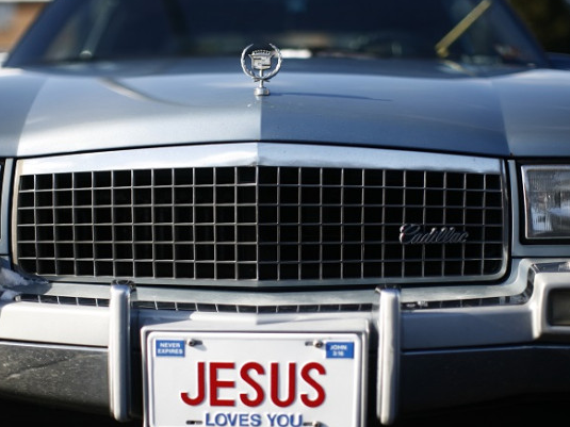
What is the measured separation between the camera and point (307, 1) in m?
3.55

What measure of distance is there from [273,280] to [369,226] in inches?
9.7

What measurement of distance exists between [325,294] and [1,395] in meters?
0.74

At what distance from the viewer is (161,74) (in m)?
2.59

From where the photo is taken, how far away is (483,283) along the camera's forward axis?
209 cm

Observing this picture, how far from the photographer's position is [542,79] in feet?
8.54

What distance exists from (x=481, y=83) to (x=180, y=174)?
36.2 inches

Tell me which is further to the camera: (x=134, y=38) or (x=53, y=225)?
(x=134, y=38)

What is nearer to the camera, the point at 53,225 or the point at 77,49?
the point at 53,225

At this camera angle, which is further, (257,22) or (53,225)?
(257,22)

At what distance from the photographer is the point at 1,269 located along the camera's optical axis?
2050 mm

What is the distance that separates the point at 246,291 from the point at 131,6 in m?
1.92

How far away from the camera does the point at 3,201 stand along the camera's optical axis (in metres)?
2.07

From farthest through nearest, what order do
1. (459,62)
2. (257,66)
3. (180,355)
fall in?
(459,62) > (257,66) > (180,355)

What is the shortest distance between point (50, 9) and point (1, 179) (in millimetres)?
1872

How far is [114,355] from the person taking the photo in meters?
1.83

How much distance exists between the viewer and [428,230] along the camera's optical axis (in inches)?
81.4

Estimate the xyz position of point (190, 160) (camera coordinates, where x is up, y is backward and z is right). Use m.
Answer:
(0.12, -1.99, -0.21)

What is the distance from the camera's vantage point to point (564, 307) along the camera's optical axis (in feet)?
6.44

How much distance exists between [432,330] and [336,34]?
1826mm

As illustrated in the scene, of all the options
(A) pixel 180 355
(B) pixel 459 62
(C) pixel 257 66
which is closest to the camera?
(A) pixel 180 355

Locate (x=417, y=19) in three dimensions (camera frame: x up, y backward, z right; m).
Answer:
(0.73, -3.52, 0.50)

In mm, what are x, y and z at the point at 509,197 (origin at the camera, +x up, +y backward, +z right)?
(36, -2076, 502)
